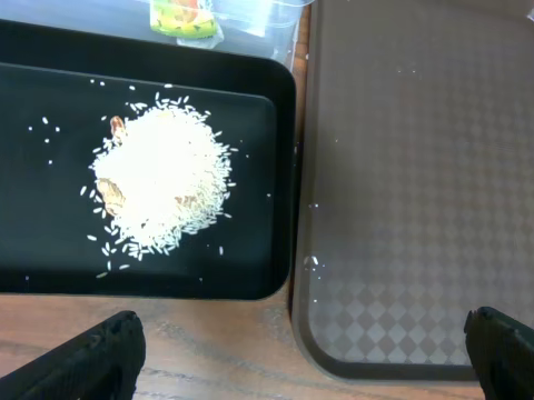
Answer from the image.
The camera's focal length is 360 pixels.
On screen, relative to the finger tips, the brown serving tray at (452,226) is higher.
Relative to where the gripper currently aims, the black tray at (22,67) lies 8.8 in to the left and 1.7 in up.
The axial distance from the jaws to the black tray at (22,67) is 9.1 in.
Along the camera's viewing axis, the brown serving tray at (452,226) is 12.7 in out.
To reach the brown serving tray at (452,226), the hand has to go right.
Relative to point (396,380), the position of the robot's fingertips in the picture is higher.
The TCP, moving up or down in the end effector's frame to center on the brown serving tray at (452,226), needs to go 3.5 in down.
